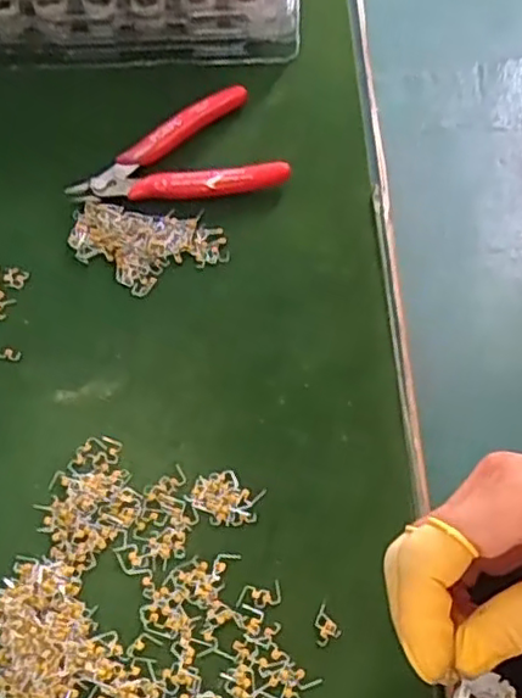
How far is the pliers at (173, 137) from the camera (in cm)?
44.9
